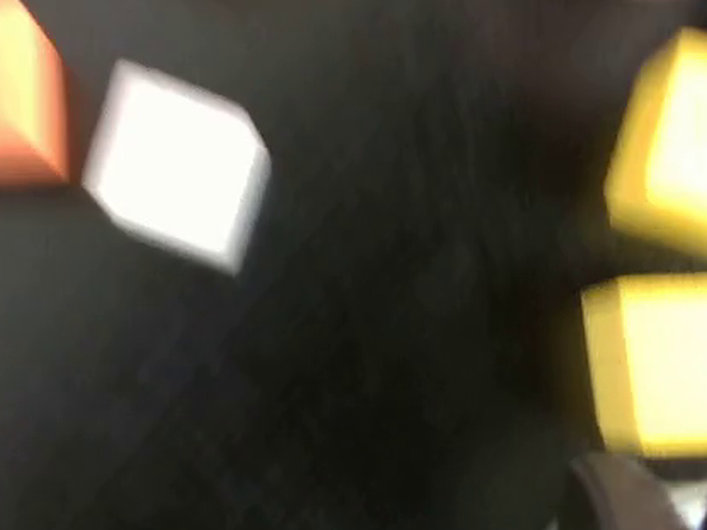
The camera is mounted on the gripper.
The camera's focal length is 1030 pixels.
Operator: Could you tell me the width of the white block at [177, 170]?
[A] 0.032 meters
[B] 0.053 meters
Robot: [B]
